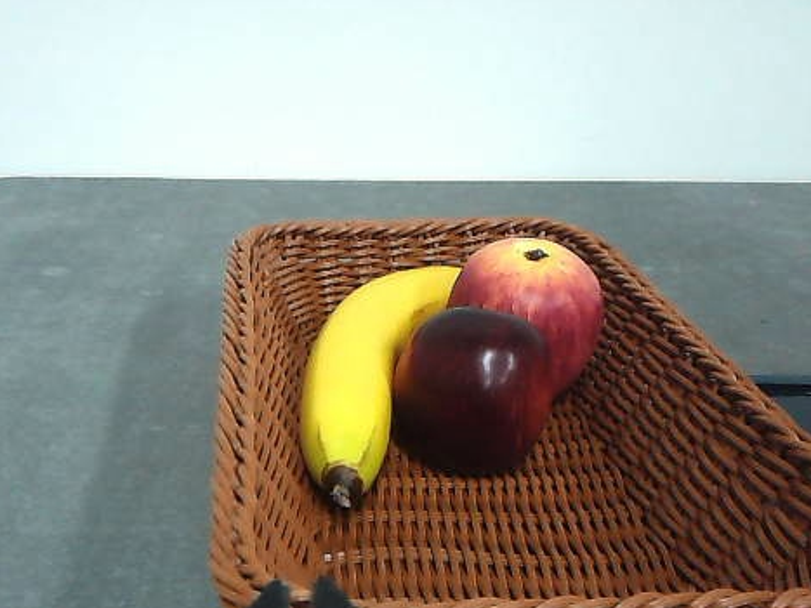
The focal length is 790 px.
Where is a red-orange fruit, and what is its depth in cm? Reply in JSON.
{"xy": [534, 290], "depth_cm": 33.6}
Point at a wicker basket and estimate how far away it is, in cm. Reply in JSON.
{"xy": [705, 483], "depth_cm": 28.3}
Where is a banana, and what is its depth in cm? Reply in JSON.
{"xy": [358, 367], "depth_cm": 32.6}
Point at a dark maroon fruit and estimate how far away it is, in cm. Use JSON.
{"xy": [471, 384], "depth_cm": 30.2}
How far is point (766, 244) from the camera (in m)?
0.594
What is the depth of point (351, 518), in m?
0.304
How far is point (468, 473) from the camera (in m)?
0.322
